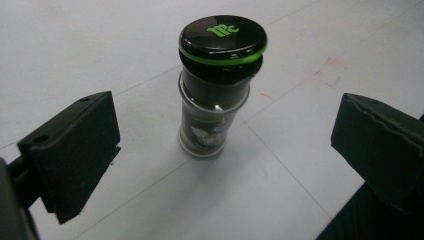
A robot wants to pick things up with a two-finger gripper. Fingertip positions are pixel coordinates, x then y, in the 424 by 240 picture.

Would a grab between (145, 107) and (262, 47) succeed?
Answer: Yes

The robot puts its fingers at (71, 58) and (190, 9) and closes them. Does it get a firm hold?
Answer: No

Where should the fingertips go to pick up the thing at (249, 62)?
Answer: [[160, 65], [269, 88]]

